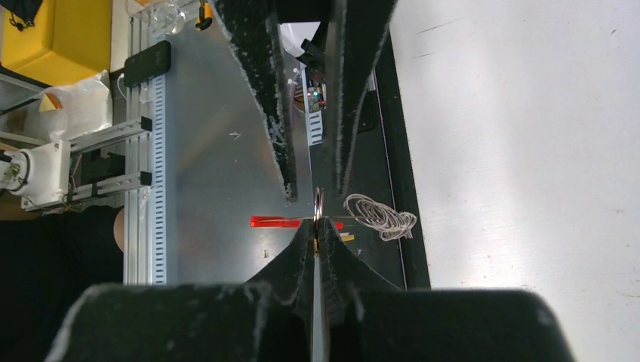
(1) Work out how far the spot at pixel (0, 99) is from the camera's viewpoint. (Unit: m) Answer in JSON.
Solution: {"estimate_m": 2.15}
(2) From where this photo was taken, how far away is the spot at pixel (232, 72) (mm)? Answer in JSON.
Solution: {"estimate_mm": 646}
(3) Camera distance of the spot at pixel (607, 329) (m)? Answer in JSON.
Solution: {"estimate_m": 0.37}
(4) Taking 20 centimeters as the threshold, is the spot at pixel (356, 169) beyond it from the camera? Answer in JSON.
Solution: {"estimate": true}
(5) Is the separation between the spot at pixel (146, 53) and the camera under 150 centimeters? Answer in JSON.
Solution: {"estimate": true}
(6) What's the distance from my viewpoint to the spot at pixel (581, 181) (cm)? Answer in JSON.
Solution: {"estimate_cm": 40}
